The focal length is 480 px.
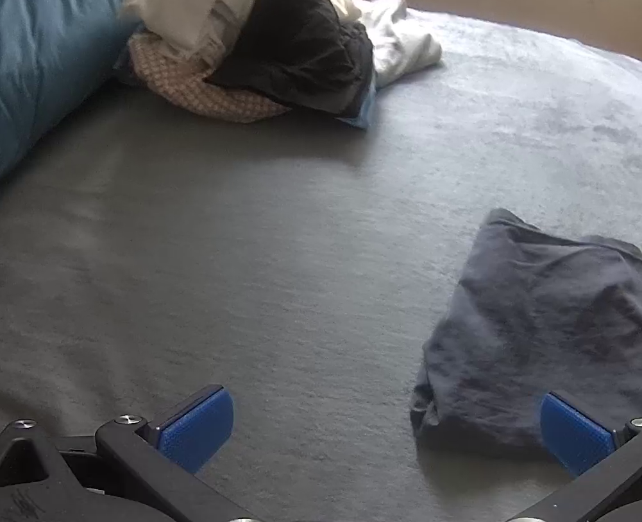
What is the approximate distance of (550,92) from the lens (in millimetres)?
751

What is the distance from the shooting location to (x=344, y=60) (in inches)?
25.90

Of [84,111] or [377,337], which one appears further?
[84,111]

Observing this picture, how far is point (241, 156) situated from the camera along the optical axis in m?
0.611

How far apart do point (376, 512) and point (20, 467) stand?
317 millimetres

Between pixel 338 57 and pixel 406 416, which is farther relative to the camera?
pixel 338 57

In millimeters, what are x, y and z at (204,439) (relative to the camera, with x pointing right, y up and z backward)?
(-33, -48, -123)

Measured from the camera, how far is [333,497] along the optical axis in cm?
34.9

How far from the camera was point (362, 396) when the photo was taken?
0.404m

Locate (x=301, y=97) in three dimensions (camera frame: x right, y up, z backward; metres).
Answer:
(-0.030, 0.218, -0.624)

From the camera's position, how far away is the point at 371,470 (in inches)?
14.27

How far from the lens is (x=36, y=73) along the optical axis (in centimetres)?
57.3

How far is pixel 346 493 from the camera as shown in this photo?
35.1 centimetres

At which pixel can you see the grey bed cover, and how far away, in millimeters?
(255, 242), 517 millimeters

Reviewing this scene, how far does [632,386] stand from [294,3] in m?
0.676

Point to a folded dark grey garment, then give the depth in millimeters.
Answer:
[555, 332], 411 millimeters

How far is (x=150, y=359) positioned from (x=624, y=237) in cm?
56.4

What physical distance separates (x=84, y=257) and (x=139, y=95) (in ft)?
1.116
